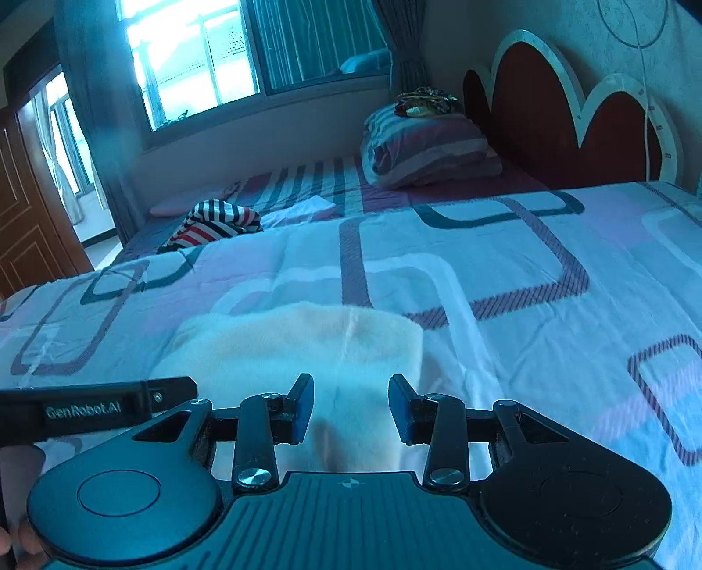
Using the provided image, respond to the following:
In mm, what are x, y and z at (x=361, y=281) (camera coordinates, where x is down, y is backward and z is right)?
(-22, -327, 11)

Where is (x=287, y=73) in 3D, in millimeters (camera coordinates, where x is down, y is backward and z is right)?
(-1583, -1814, -437)

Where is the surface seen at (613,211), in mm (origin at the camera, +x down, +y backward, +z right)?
(-136, -355, 389)

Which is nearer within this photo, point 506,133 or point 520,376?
point 520,376

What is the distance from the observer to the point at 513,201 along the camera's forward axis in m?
0.415

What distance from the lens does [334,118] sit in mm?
1665

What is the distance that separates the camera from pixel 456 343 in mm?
243

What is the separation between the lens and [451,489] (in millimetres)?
54

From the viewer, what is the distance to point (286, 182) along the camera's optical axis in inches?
61.59

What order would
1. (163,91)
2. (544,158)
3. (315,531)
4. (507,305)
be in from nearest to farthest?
(315,531) < (507,305) < (544,158) < (163,91)

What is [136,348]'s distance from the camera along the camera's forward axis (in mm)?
303

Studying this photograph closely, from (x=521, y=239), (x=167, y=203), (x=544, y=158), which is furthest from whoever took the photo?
(x=167, y=203)

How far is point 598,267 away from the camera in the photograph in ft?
0.901

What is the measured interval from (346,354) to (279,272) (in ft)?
0.579

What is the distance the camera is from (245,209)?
0.969 m

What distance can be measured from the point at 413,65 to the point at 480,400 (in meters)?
1.860

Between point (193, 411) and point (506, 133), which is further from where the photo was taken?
point (506, 133)

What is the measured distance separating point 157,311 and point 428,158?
110.0 centimetres

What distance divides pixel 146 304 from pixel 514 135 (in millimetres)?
1451

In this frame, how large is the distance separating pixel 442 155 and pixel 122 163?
193.5 centimetres

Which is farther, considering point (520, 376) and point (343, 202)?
point (343, 202)

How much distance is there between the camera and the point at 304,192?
137.8 centimetres

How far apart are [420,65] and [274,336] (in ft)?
6.082
